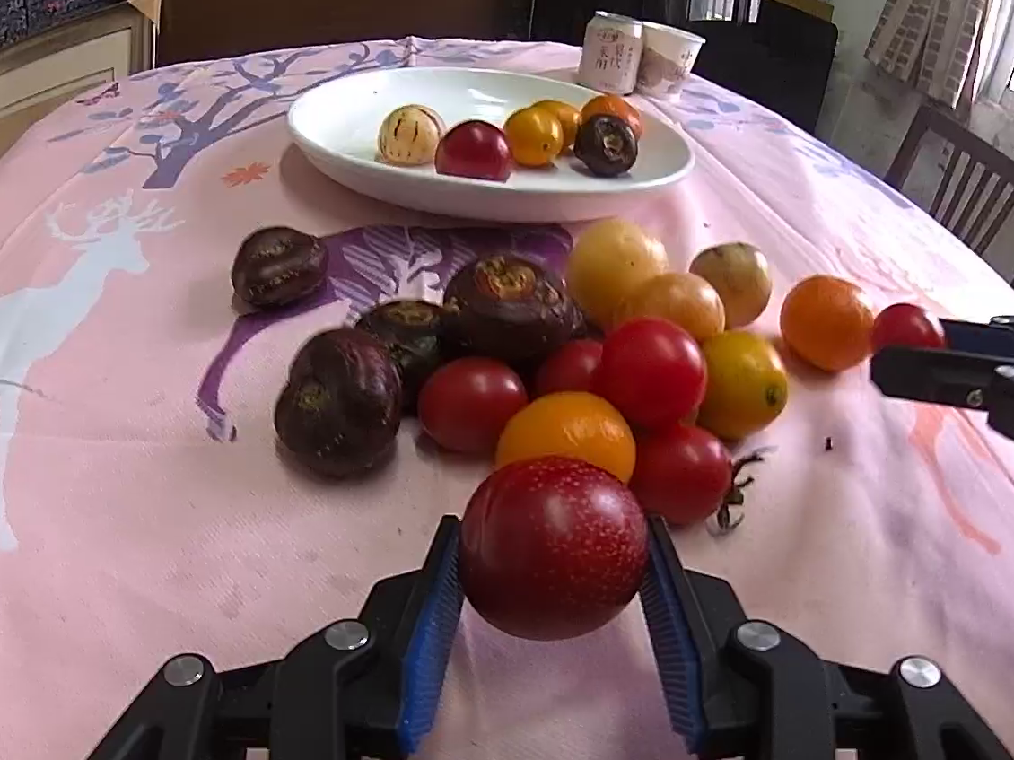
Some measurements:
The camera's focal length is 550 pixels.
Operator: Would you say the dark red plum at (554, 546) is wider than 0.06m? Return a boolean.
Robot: false
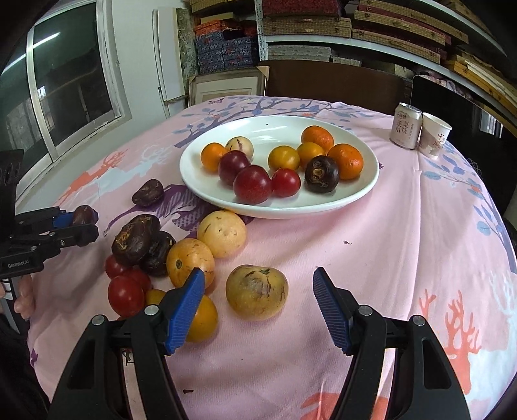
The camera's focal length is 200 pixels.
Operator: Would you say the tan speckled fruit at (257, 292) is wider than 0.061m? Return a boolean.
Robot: false
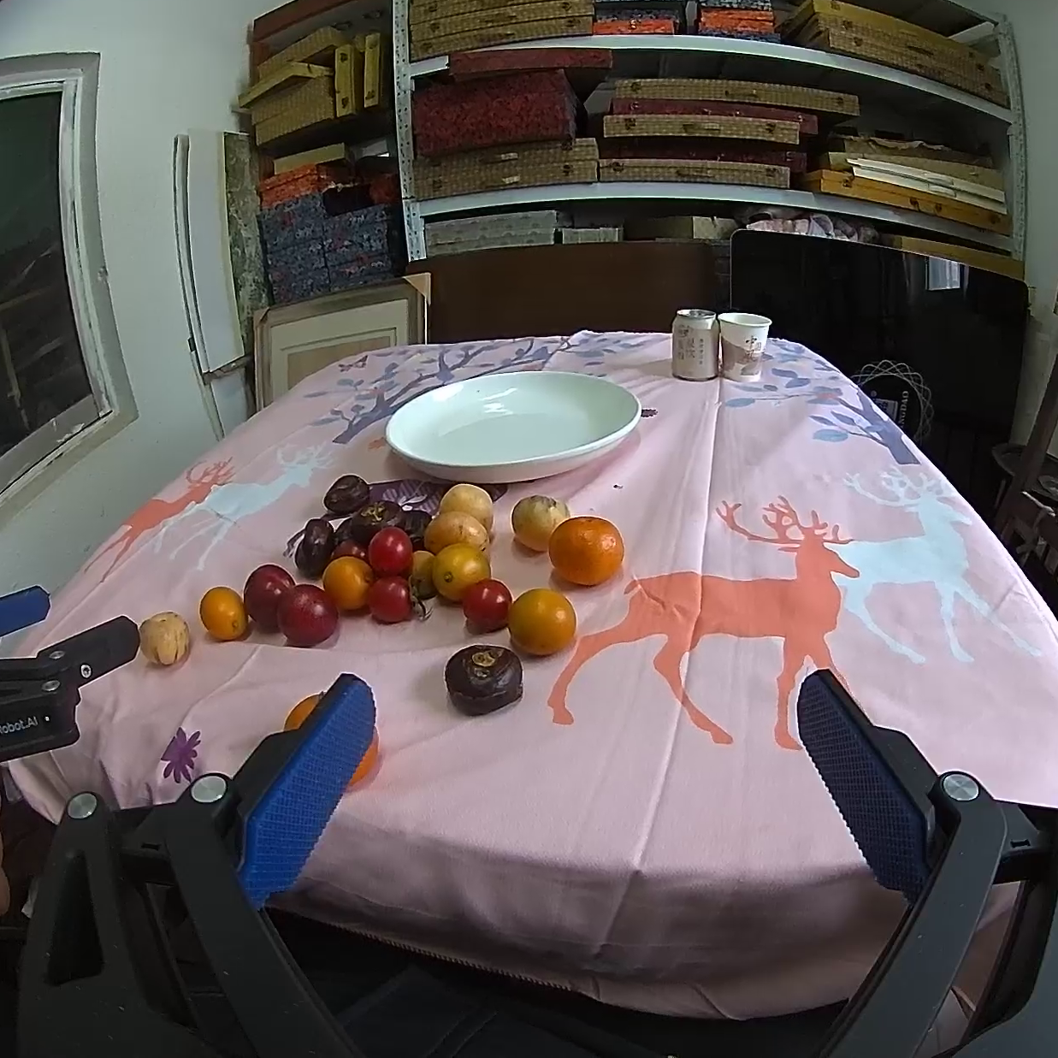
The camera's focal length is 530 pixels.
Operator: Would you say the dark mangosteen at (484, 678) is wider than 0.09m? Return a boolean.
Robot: false
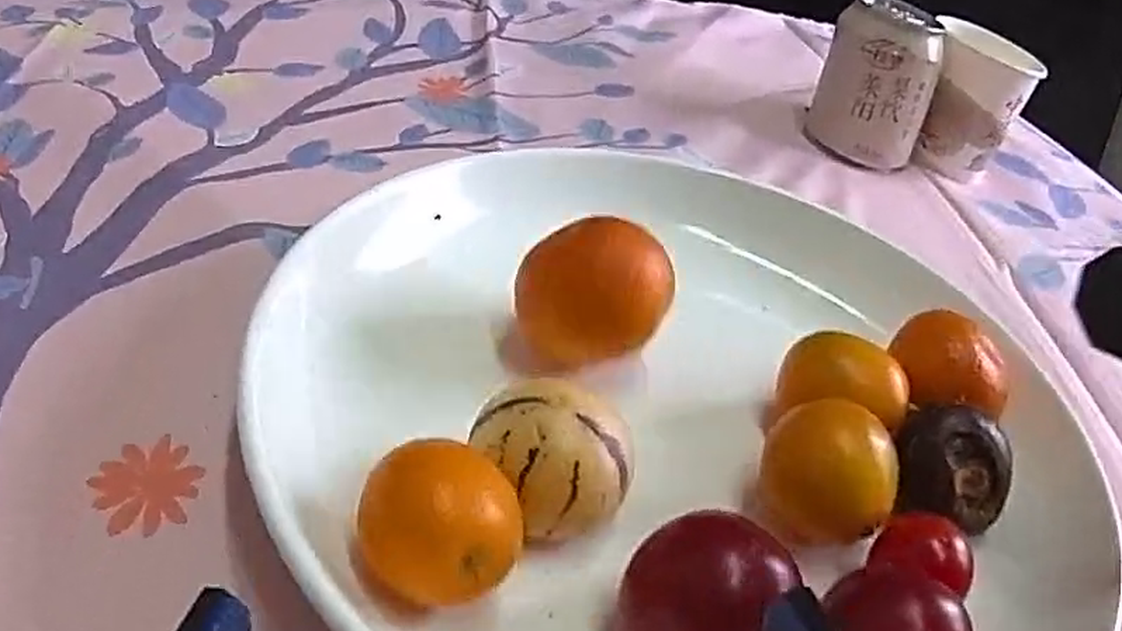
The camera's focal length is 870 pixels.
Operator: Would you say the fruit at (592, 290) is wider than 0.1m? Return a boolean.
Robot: false
